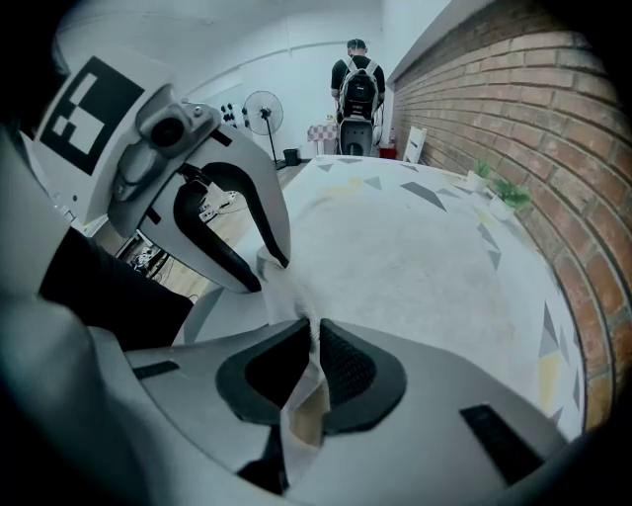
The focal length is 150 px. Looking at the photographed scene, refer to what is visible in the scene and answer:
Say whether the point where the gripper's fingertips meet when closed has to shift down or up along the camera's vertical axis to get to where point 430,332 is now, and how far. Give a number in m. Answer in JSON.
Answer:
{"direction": "down", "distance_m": 0.021}

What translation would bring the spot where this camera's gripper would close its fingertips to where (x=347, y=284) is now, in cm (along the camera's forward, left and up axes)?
(3.9, -3.6, 1.8)

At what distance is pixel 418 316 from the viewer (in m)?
0.115

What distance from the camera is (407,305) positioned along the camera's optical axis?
0.406ft

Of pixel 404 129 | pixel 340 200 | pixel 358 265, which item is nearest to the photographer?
pixel 358 265

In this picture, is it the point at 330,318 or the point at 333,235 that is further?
the point at 333,235

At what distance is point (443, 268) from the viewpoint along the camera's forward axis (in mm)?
147

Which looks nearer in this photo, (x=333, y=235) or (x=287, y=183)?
(x=333, y=235)

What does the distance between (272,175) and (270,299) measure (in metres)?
0.112

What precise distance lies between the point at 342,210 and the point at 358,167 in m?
0.234

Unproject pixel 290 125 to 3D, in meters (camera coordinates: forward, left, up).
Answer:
(2.161, 0.468, 2.181)

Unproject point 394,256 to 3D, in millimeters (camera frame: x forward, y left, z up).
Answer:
(164, -90, -8)

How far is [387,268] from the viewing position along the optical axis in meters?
0.154

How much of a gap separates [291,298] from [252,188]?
102 millimetres

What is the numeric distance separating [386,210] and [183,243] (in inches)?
10.15

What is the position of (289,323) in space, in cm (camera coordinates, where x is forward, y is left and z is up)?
(10.3, 2.1, -5.5)

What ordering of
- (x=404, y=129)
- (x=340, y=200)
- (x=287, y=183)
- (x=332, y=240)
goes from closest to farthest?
(x=332, y=240)
(x=340, y=200)
(x=404, y=129)
(x=287, y=183)

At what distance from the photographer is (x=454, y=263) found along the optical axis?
0.491ft

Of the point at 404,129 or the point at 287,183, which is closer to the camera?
the point at 404,129

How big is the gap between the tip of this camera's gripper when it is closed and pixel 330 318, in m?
0.029

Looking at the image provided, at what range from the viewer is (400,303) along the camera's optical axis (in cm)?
12.6

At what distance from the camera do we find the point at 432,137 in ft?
2.156

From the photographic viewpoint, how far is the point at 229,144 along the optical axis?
0.259 feet

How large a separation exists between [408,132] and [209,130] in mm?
1678

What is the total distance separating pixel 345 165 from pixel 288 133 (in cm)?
270.2

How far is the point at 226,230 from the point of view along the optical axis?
1.423 meters

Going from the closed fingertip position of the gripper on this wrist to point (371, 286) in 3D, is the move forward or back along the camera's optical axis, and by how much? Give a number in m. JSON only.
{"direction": "forward", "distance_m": 0.035}
